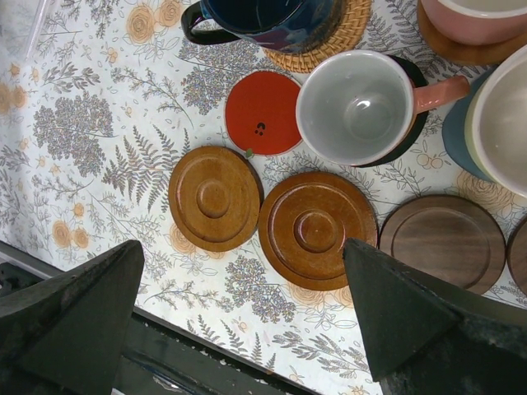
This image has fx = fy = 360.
Prompt: Versus the grey-blue coaster at (453,123), is the black-rimmed orange coaster at (262,100) further right or further left in the image?
[a] right
[b] left
Response: b

Prompt: Should the gripper move right or left so that it ends up farther from the mid-brown coaster at (296,62)?
[a] right
[b] left
Response: b

Prompt: Keeping the camera still, which direction would the dark brown coaster at (440,232) have to move to be centred left-to-right in the image? Pick left or right.
[a] left
[b] right
Response: a

Prompt: Starting at the black-rimmed orange coaster at (262,100) in the picture, would you move down or up to reach the dark brown coaster at (440,232)?
[a] down
[b] up
Response: a

Prompt: The grey-blue coaster at (453,123) won't move. To reach it, does the mid-brown coaster at (296,62) go up or down in the image?
[a] down
[b] up
Response: a

